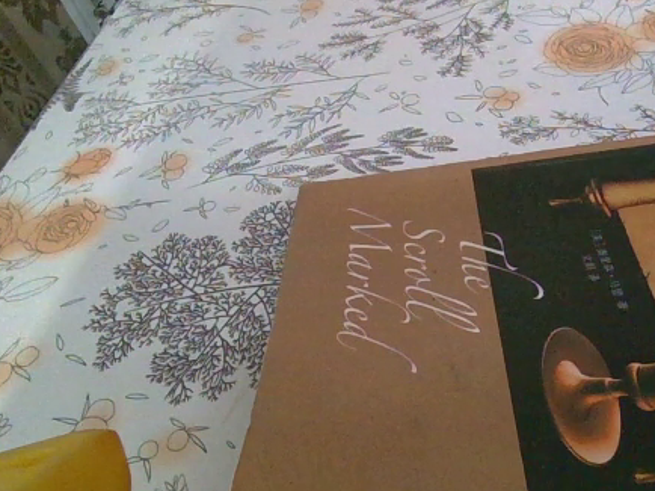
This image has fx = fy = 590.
Operator: Quick check: fingertips to the brown book at (524, 376), along the approach axis, how far (centimeters)?
Robot: 5.0 centimetres
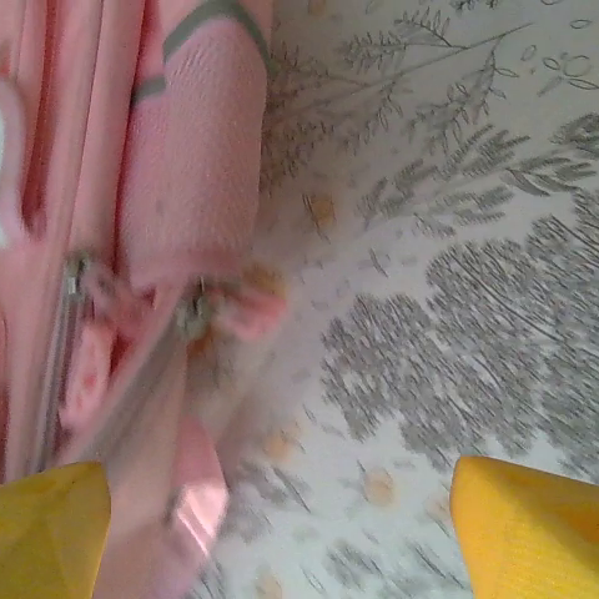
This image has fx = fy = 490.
Operator: Quick check: fingertips to the backpack at (196, 162), along the approach axis, how far (centimeters)?
Robot: 8.5 centimetres
